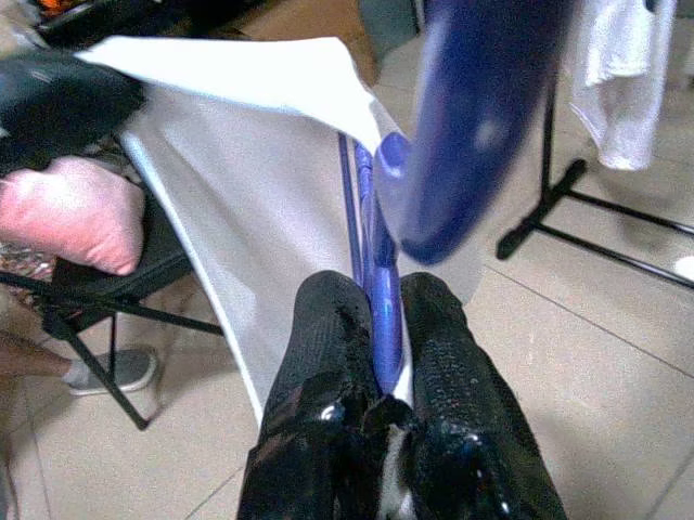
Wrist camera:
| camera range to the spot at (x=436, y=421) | 2.3 inches |
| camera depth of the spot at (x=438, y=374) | 2.5 inches |
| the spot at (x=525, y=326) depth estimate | 35.2 inches |
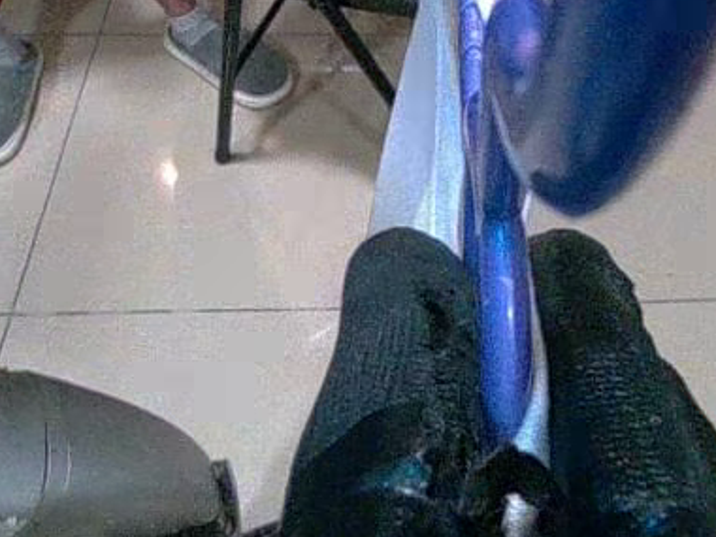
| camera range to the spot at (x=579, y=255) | 3.3 inches |
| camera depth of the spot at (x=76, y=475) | 16.5 inches |
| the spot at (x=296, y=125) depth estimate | 49.3 inches |
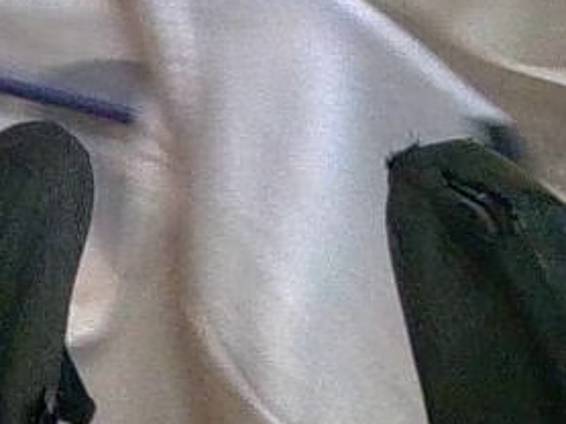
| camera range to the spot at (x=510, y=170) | 3.5 inches |
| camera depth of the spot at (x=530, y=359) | 2.8 inches |
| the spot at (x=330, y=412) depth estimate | 11.2 inches |
